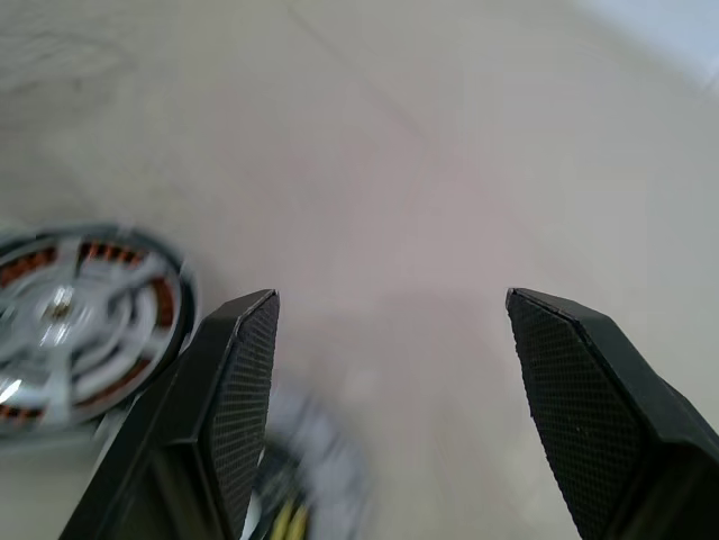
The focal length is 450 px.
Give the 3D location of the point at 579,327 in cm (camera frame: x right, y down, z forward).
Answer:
(3.8, 1.0, 7.4)

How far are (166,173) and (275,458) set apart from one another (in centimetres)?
18.2

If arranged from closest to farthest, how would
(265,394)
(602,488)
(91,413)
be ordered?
1. (602,488)
2. (265,394)
3. (91,413)

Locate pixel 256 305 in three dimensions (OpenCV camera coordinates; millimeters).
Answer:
(-19, 7, 86)

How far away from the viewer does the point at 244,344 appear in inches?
2.95

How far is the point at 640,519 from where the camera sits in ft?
0.199

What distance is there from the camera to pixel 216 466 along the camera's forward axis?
61 millimetres

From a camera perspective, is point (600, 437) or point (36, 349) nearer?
point (600, 437)

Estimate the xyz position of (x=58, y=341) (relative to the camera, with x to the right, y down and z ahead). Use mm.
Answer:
(-119, 28, 177)

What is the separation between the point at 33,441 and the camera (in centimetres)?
16.2

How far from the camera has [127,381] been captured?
0.172 metres

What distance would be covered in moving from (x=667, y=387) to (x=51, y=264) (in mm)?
221

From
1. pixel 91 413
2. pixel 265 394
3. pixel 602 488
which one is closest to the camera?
pixel 602 488

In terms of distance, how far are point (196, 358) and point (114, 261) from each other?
0.156 meters

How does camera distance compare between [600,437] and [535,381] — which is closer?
[600,437]

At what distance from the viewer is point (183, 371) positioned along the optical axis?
66 mm

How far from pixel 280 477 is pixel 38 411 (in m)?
0.094

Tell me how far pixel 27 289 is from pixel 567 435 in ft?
0.678

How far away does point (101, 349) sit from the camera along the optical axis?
0.177 m

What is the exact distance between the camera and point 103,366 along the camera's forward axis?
17.4 centimetres

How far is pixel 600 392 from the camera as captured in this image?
0.216ft

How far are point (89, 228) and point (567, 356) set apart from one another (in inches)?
8.28

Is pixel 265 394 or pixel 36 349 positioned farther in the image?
pixel 36 349
